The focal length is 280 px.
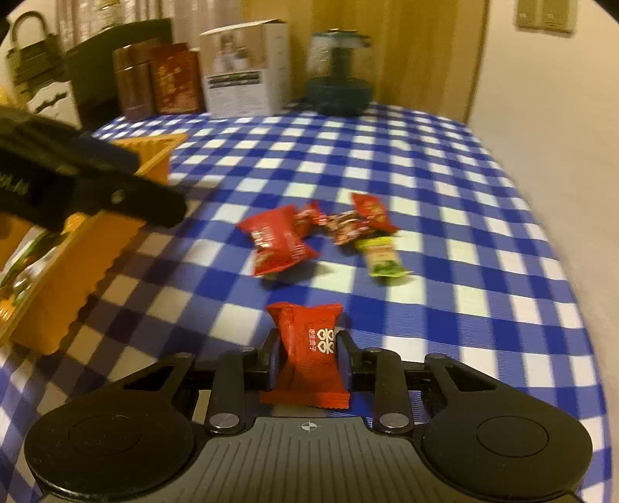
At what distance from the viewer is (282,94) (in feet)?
1.617

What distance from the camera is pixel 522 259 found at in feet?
0.742

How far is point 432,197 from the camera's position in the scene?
0.293m

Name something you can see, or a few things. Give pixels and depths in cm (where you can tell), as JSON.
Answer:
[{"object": "glass jar", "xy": [341, 73]}, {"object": "green-and-yellow candy", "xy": [381, 255], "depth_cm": 21.4}, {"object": "larger red packet", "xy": [277, 240], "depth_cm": 20.5}, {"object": "yellow tray", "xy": [89, 247], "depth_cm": 17.4}, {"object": "red snack packet", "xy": [309, 348], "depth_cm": 12.8}, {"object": "blue-and-white checked cloth", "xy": [444, 163], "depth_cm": 35.9}]

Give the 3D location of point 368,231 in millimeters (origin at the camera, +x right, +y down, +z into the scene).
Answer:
(49, -30, 233)

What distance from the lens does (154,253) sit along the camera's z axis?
0.755ft

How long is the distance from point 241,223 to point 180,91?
1.547ft

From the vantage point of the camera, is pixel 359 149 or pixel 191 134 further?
pixel 191 134

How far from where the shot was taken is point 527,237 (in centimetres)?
24.8

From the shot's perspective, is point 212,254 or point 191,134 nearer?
point 212,254

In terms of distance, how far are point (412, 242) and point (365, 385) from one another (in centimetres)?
17.7

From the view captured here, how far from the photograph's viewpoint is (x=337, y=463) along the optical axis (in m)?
0.045

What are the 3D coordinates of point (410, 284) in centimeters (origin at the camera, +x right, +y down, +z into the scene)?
(7.6, 1.2, 20.7)

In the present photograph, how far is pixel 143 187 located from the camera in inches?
3.95

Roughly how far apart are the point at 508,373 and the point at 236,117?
555 mm

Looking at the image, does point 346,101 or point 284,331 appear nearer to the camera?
point 284,331

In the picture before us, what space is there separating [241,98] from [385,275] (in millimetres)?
437

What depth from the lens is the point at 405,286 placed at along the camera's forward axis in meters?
0.207
